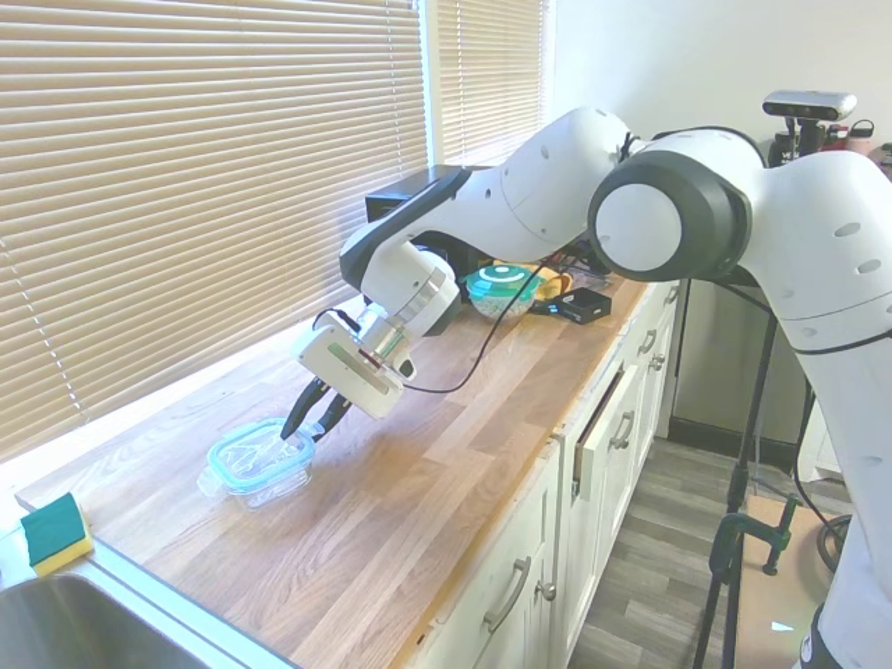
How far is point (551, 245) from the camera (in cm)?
58.3
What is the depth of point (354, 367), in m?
0.825
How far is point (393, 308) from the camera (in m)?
0.742
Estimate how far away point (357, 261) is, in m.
0.709
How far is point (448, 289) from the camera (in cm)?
74.8
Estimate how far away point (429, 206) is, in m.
0.624
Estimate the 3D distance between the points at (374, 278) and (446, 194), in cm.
16.7
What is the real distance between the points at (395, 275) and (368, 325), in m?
0.121
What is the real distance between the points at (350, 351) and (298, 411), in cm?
11.4
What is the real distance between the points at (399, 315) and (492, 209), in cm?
22.8
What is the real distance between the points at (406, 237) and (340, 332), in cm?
19.4
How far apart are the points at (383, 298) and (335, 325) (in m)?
0.094
